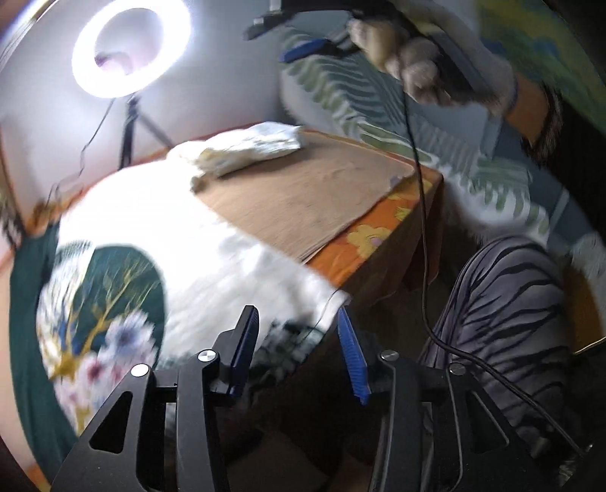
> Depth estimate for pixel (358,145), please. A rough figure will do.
530 mm
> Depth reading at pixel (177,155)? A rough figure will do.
389 mm
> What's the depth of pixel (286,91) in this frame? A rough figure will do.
637 mm
